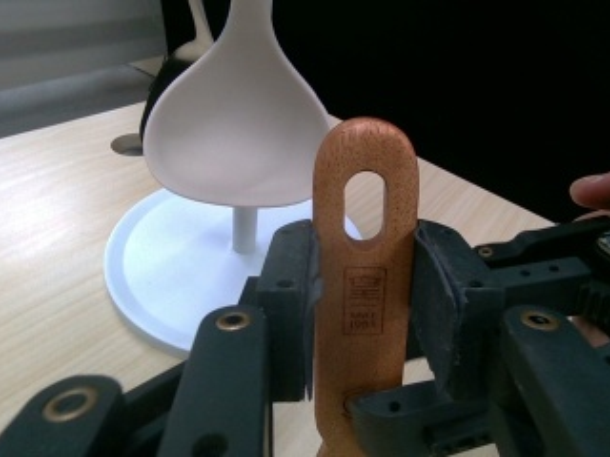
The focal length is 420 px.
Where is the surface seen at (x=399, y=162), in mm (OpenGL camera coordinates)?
(22, 15, -95)

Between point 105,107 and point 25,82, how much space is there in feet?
1.41

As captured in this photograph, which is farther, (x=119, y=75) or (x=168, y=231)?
(x=119, y=75)

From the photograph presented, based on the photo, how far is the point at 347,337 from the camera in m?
0.10

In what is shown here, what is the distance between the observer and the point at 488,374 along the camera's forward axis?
0.217ft

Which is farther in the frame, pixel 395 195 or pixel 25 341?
pixel 25 341

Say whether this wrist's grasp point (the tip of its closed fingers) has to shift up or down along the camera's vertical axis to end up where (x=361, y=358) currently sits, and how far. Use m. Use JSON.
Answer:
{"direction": "down", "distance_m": 0.025}

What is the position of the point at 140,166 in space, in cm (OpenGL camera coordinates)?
(-16.7, 6.3, -42.7)

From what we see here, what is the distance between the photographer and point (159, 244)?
0.33 m

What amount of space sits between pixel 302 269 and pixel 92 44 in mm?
1769

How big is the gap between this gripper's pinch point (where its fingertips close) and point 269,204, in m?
0.09

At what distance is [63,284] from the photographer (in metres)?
0.30

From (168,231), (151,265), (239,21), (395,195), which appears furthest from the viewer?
(168,231)

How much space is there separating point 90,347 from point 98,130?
0.29m

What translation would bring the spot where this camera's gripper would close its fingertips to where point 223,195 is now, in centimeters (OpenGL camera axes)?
(-5.2, 2.3, -8.0)

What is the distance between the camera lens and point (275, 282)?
71mm

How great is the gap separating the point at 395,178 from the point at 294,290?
40 mm

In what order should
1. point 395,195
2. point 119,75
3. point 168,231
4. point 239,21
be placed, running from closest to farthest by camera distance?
point 395,195, point 239,21, point 168,231, point 119,75

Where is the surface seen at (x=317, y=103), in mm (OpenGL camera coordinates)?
(6, 61, -201)

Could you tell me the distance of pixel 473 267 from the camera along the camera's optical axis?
73mm

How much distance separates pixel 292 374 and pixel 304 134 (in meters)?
0.15

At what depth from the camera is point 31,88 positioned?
147.3 centimetres

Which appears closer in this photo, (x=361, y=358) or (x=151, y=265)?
(x=361, y=358)

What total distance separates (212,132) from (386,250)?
0.14 metres

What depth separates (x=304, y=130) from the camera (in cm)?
20.5

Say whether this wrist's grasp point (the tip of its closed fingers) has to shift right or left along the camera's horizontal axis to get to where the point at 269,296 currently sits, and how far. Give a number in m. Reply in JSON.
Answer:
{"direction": "left", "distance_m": 0.021}

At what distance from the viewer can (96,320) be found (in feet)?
0.94
